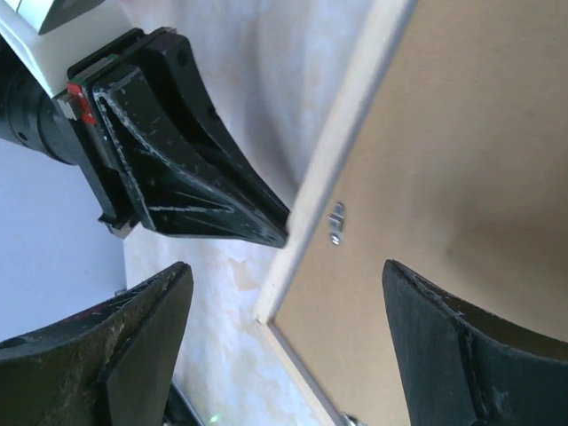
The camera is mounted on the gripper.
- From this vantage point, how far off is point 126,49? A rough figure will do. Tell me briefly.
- Roughly 19 centimeters.
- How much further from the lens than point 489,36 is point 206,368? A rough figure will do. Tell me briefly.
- The gap is 30 centimeters.
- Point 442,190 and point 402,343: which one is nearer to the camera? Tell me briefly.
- Pretty sure it's point 402,343.
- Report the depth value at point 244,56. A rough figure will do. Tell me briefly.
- 26 centimeters from the camera.
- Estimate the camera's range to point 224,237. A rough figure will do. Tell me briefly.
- About 23 centimeters from the camera.
